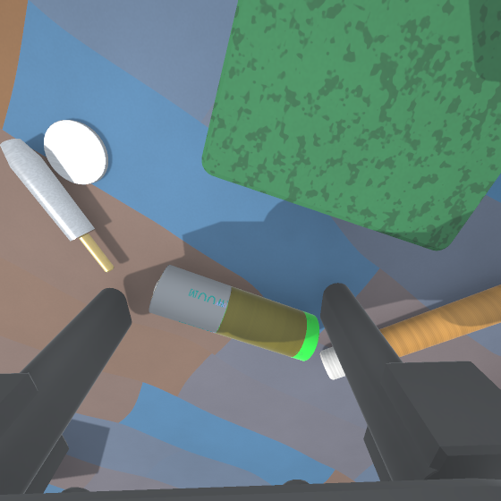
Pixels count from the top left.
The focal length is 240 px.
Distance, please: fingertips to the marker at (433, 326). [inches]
about 3.7 inches

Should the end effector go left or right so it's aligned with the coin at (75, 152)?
left

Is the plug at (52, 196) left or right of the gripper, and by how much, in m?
0.061 metres to the left

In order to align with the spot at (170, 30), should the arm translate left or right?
left

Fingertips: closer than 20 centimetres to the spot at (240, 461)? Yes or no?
yes

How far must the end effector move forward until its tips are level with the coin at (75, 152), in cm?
about 0.7 centimetres

